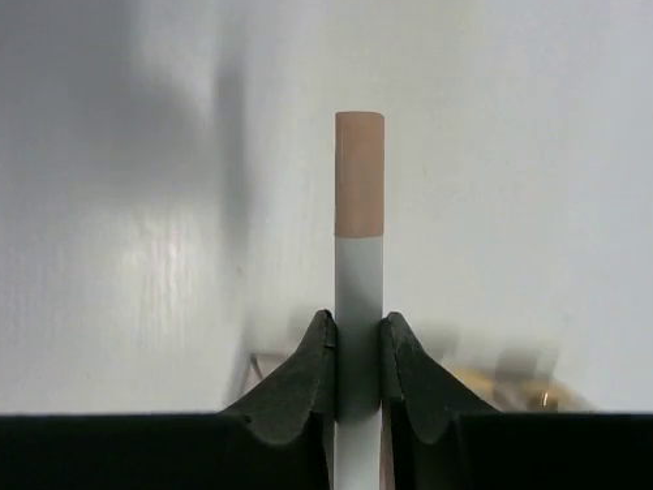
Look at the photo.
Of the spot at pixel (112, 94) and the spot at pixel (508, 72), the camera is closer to the spot at pixel (112, 94).
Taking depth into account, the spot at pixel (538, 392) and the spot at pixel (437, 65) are 227 millimetres apart.
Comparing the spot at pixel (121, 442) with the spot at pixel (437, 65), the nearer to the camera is the spot at pixel (121, 442).
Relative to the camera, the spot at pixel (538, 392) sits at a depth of 338 millimetres.
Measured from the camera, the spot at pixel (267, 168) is 248 millimetres away.
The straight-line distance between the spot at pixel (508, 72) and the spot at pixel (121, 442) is 290 millimetres.
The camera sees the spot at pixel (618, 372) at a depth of 408 millimetres.
